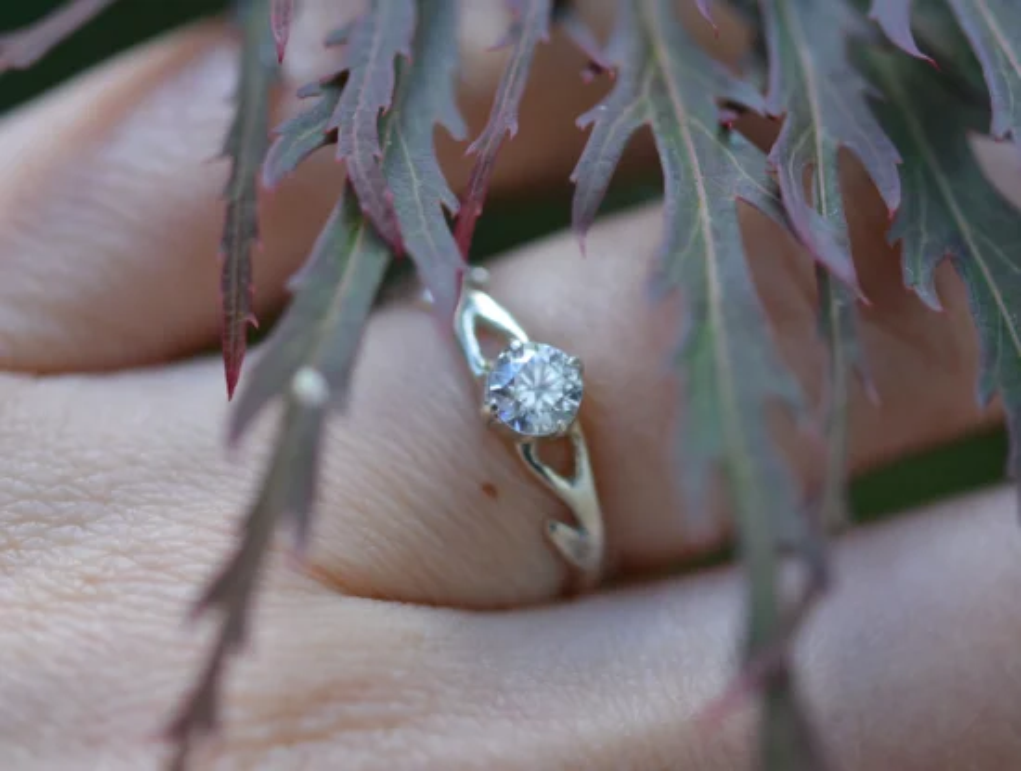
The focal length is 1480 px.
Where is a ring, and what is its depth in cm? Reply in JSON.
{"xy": [535, 417], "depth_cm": 8.2}
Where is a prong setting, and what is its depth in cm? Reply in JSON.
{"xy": [533, 389], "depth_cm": 8.1}
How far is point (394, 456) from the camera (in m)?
0.085
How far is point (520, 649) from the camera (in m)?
0.079
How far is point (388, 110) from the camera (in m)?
0.074
